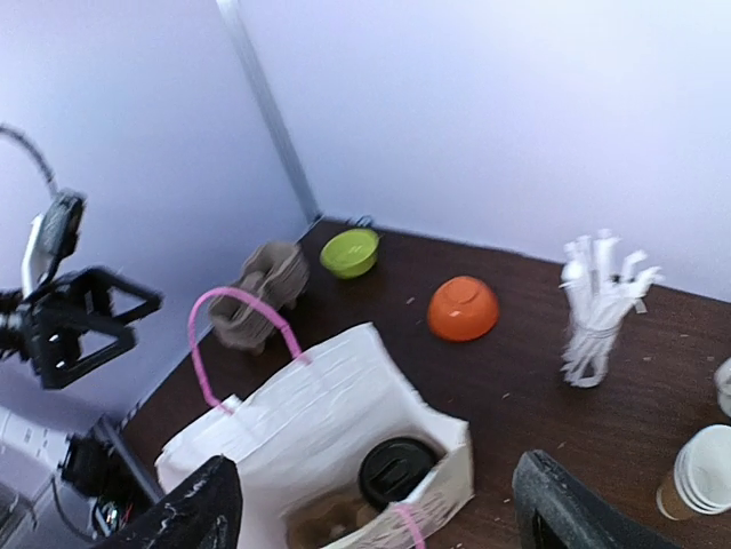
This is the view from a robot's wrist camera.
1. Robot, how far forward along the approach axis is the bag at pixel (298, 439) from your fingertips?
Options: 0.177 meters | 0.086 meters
0.177 meters
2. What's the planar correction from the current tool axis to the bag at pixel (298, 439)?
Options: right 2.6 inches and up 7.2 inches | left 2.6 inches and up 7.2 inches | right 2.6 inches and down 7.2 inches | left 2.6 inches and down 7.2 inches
left 2.6 inches and down 7.2 inches
